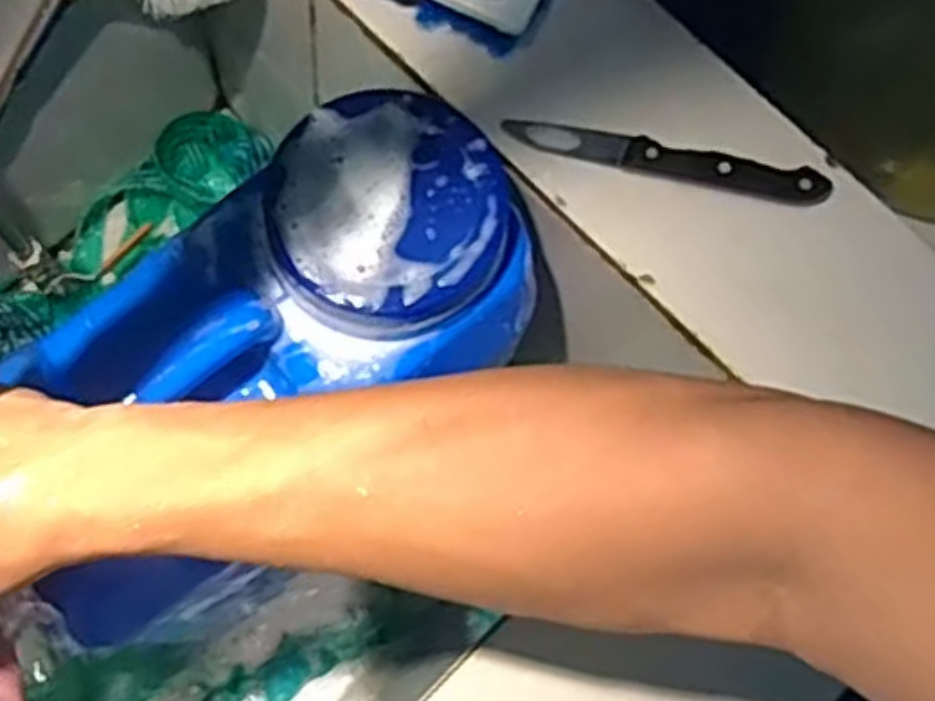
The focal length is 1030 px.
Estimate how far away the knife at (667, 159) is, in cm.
56.4
